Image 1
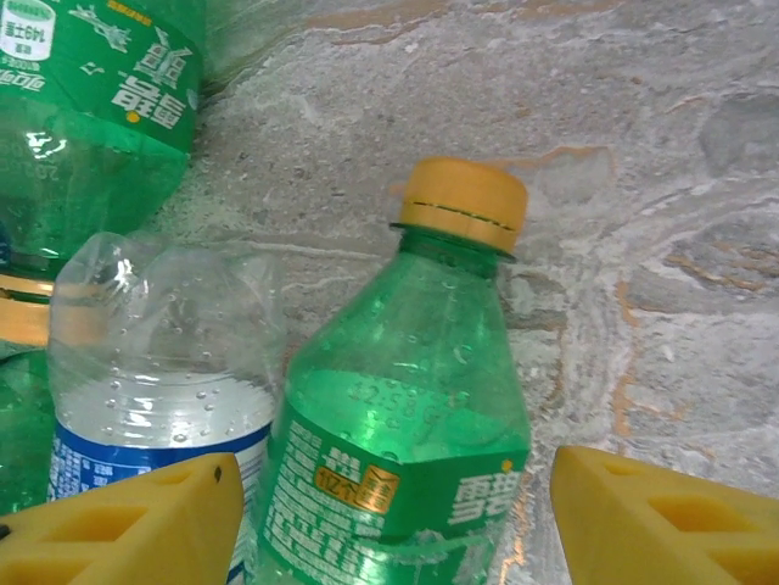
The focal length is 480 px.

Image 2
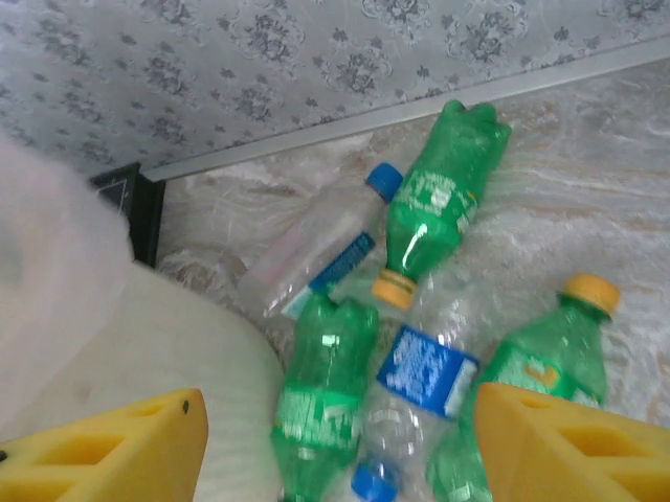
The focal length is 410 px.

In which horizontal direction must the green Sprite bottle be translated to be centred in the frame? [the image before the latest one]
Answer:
right
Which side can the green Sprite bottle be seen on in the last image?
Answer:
right
